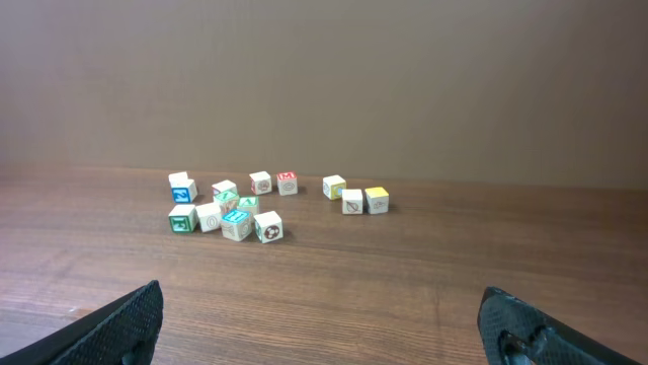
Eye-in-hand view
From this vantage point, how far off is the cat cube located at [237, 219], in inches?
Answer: Roughly 17.6 in.
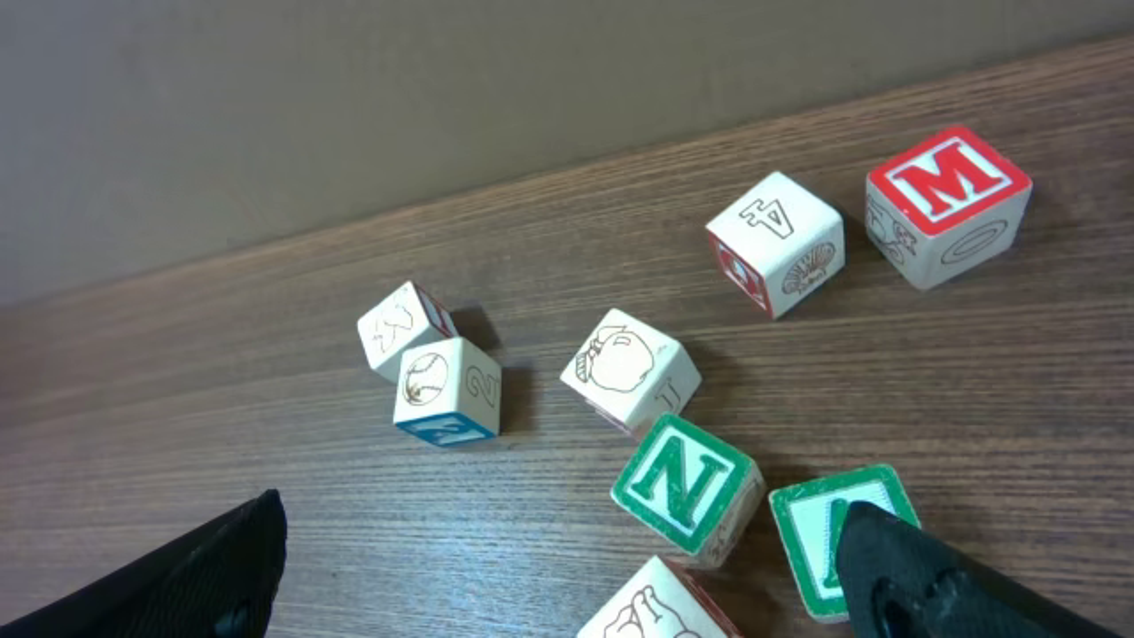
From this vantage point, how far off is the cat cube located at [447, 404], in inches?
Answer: Roughly 8.0 in.
